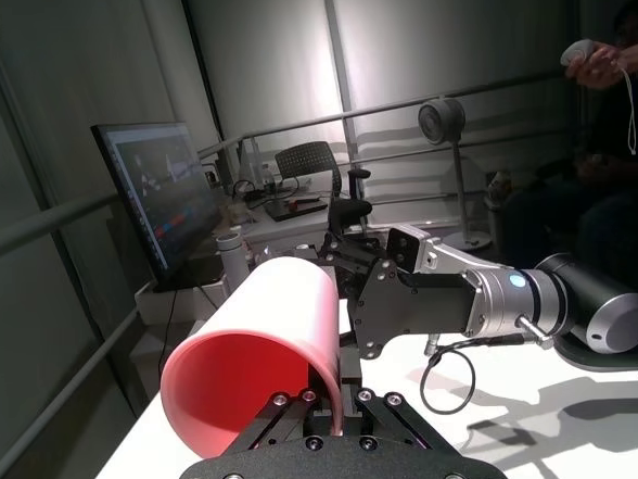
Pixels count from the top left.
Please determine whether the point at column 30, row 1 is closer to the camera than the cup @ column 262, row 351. No
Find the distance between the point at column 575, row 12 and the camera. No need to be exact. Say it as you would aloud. Two hundred fifty-nine centimetres
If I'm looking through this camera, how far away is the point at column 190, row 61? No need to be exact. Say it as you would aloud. Two hundred eighty centimetres
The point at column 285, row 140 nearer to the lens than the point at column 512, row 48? No
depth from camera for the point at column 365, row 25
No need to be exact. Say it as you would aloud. Two hundred seventy-eight centimetres
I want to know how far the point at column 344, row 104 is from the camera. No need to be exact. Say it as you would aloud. Two hundred ninety-eight centimetres
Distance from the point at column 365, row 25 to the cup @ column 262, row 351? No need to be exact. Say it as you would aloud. Two hundred ninety-eight centimetres
